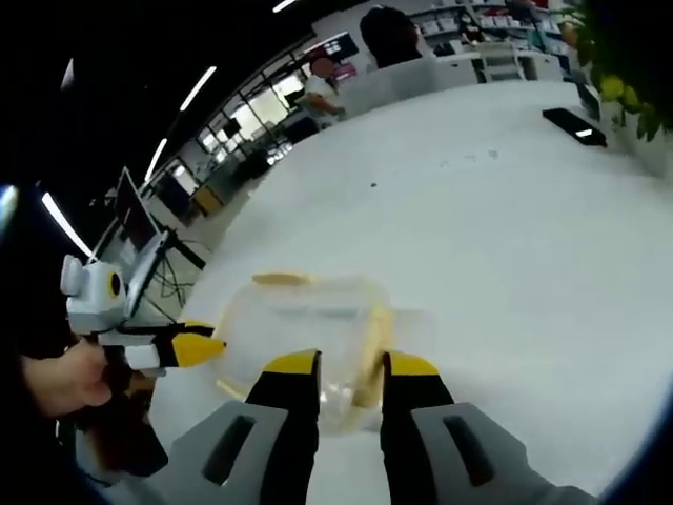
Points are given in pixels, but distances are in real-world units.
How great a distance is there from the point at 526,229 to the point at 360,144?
1.525ft

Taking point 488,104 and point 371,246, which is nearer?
point 371,246

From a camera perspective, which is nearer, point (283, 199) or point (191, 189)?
point (283, 199)

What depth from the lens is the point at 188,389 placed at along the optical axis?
259 millimetres

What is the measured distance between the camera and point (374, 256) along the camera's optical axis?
0.258 metres

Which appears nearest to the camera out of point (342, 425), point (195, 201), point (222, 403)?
point (342, 425)

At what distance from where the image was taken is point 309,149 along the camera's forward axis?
744mm

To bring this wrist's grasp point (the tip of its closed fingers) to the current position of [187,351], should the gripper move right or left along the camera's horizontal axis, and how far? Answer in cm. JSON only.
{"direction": "left", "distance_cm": 13.9}

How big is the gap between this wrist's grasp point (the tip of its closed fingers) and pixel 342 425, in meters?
0.092

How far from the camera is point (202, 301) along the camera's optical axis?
0.417 meters

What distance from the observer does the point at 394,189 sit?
322mm

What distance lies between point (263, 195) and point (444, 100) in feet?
2.121

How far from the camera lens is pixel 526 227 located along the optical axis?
175mm

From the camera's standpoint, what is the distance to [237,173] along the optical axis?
14.895ft

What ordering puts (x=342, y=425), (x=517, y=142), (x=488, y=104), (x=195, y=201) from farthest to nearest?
1. (x=195, y=201)
2. (x=488, y=104)
3. (x=517, y=142)
4. (x=342, y=425)

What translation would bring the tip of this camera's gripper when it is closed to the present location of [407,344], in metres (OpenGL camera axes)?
(0.041, -0.020, -0.046)

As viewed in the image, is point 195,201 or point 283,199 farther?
point 195,201

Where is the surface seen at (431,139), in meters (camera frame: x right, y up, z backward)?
(0.172, 0.232, -0.379)

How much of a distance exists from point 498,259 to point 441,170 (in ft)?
0.598

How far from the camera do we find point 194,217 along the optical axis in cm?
448.7

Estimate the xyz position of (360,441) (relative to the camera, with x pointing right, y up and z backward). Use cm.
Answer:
(1.2, -14.9, -13.3)

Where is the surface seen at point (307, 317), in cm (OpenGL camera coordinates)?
(-4.0, -6.4, -22.4)

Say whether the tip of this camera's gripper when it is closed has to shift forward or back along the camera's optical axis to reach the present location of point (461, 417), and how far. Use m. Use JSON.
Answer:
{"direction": "back", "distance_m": 0.079}

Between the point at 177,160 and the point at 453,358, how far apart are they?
20.668 ft

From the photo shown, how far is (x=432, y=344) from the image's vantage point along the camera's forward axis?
0.163m

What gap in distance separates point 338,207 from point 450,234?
0.658ft

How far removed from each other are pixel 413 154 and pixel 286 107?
534.9 centimetres
